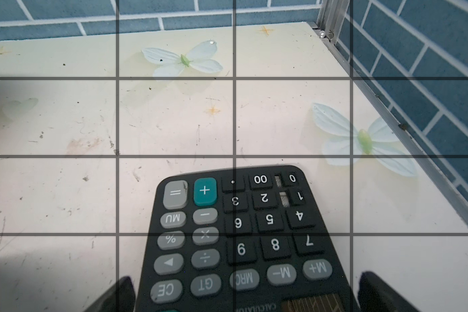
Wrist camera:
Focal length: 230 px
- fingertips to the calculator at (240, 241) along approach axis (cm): 4.4
